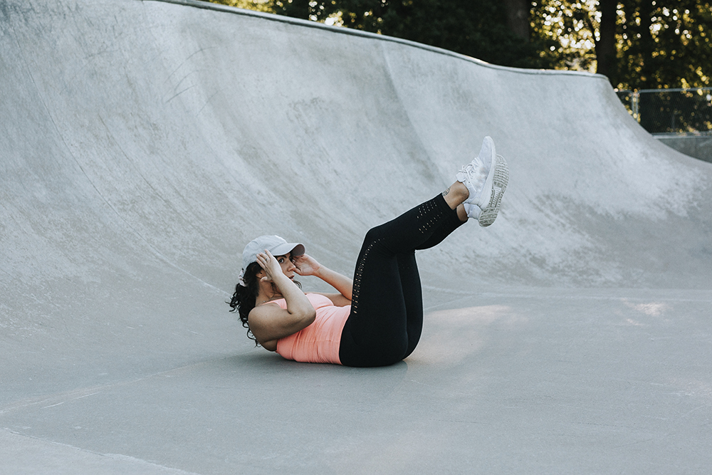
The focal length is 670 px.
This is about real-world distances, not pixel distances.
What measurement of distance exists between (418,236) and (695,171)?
28.6ft

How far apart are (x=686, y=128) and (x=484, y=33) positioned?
25.4 feet

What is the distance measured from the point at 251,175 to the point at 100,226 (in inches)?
79.1

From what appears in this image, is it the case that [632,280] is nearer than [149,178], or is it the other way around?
[149,178]

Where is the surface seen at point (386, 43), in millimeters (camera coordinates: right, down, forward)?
(453, -2831, 9781)

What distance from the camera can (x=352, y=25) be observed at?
23062 millimetres

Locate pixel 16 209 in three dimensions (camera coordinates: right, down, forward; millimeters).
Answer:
(-2495, -204, 4910)

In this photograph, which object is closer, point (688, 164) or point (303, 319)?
point (303, 319)

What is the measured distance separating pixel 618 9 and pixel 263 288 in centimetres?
2355

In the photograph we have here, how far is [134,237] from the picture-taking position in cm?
525

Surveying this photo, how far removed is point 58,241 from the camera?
188 inches

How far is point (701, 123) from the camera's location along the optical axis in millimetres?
15812

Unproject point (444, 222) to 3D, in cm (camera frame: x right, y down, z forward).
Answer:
(41, -7, 307)

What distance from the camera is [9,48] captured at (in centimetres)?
609

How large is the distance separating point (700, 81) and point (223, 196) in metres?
24.4

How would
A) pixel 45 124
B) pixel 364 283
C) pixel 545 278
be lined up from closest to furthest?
pixel 364 283 < pixel 45 124 < pixel 545 278

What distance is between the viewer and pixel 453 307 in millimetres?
4934

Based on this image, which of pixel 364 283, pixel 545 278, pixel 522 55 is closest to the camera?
pixel 364 283

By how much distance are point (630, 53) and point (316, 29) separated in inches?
700

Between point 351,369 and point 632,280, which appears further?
point 632,280

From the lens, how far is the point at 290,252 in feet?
11.3

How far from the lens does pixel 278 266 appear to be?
10.7 ft

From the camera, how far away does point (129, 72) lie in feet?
22.0
